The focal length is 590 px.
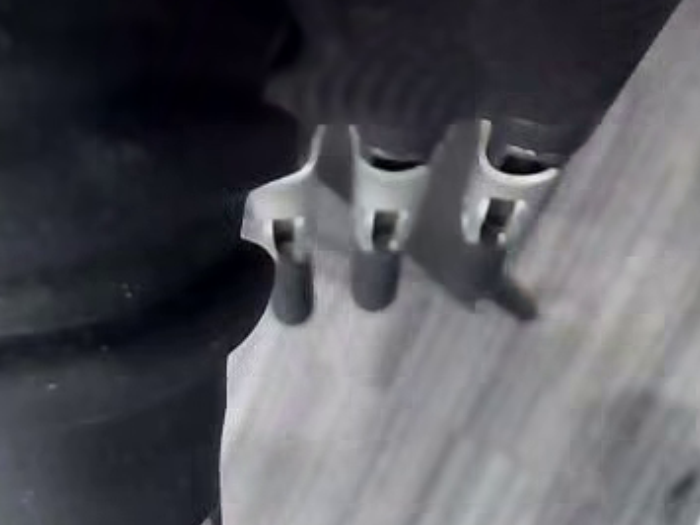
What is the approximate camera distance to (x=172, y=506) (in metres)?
0.057

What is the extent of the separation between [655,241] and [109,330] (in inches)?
24.87

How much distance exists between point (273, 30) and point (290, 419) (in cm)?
73.1

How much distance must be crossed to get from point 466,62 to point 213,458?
0.050 m

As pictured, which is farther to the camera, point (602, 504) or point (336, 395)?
point (336, 395)

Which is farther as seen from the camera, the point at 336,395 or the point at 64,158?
the point at 336,395

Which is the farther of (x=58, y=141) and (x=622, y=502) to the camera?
(x=622, y=502)

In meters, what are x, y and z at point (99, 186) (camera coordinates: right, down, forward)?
(-0.017, -0.005, 0.042)

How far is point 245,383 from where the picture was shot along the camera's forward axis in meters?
0.796

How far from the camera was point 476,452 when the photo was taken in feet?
2.025

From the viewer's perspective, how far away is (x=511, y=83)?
0.075m

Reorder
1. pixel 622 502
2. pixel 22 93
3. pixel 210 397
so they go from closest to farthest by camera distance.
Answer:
pixel 22 93
pixel 210 397
pixel 622 502

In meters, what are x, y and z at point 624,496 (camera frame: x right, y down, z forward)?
(0.257, 0.218, 0.539)

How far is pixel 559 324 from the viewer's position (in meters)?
0.617

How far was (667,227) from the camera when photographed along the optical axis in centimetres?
59.6

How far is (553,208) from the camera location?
654mm

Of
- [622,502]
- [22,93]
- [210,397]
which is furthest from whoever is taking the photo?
[622,502]

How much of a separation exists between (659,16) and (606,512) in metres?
0.575

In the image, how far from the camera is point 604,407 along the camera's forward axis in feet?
1.874

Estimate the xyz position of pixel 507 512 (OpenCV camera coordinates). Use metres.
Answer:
(0.162, 0.254, 0.583)

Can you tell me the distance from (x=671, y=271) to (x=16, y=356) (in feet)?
2.061

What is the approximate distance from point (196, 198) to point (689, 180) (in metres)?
0.649

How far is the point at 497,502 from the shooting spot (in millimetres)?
592
